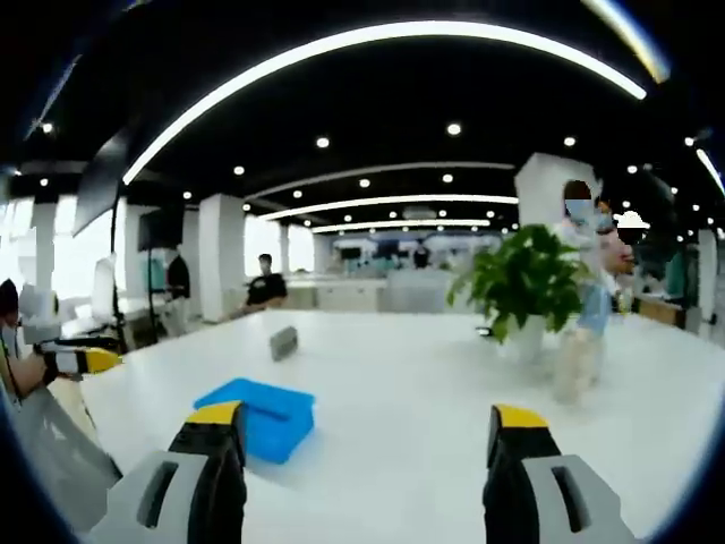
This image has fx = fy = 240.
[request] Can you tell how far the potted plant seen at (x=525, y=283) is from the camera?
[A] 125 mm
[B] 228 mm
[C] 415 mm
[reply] [C]
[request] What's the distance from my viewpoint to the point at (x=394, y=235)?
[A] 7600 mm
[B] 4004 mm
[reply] [B]
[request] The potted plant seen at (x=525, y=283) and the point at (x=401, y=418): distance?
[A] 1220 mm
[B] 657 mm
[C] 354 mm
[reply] [C]
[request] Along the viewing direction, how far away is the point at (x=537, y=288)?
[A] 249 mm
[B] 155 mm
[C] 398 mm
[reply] [C]
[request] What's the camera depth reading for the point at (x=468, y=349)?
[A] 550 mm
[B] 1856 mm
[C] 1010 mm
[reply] [A]
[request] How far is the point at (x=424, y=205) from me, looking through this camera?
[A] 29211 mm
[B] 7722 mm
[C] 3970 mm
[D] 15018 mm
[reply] [C]
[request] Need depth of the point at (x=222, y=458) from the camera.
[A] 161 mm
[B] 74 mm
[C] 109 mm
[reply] [B]
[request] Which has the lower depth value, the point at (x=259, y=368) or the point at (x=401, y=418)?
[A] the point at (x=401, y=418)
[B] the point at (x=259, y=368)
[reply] [A]
